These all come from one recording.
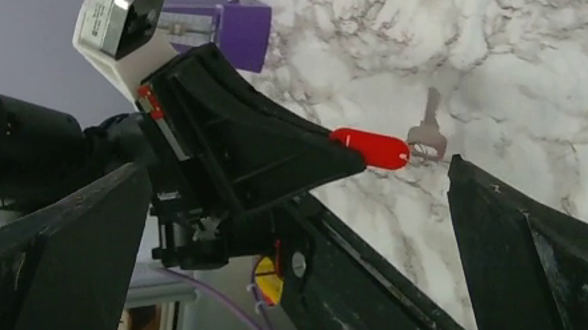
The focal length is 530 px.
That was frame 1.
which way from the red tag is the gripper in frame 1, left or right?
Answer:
Left.
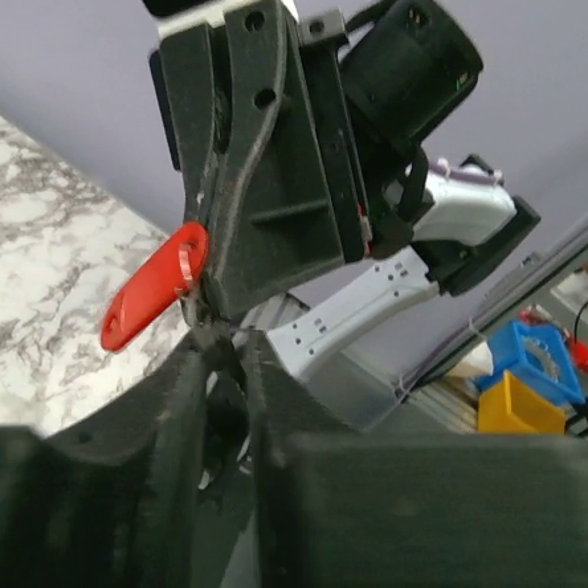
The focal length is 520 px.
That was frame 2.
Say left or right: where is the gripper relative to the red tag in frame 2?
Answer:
Right.
